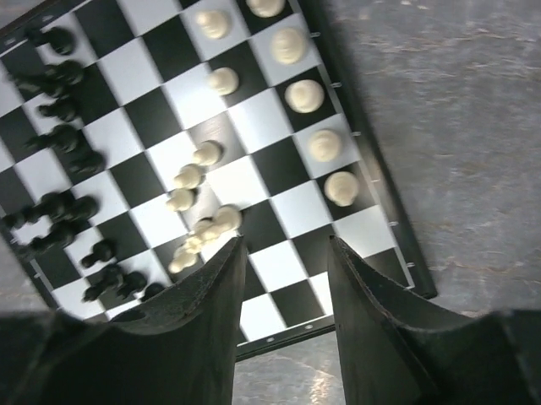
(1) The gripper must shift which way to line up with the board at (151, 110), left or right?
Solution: Pretty sure it's left.
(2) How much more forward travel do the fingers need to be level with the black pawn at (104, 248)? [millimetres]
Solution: Around 60 millimetres to go.
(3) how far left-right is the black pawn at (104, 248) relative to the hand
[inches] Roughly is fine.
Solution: Something like 5 inches left.
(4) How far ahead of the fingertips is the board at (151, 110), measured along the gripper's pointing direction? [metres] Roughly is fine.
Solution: 0.12 metres ahead.
